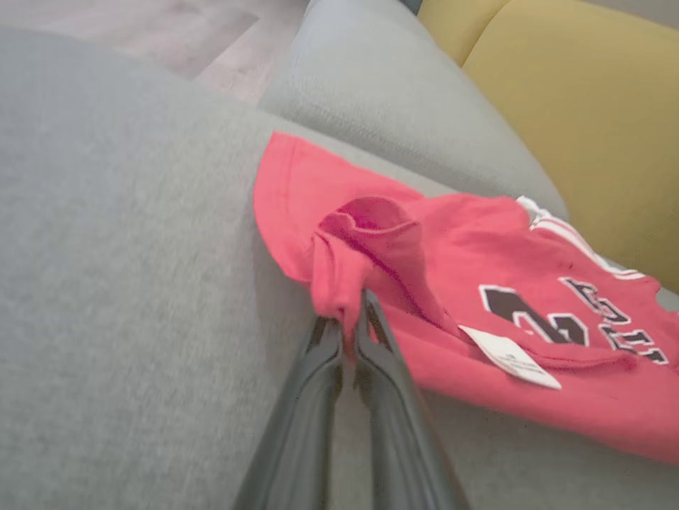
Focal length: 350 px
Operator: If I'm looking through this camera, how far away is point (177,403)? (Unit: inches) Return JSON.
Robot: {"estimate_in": 4.3}
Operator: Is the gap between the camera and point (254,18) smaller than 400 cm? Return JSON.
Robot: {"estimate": true}
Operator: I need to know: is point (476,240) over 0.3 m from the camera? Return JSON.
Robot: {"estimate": false}
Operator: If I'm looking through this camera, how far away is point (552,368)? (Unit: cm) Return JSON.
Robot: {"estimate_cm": 17.1}
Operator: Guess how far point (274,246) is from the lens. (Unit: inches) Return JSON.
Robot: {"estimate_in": 6.2}
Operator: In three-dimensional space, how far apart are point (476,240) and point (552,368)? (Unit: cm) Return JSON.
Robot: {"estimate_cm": 10.1}
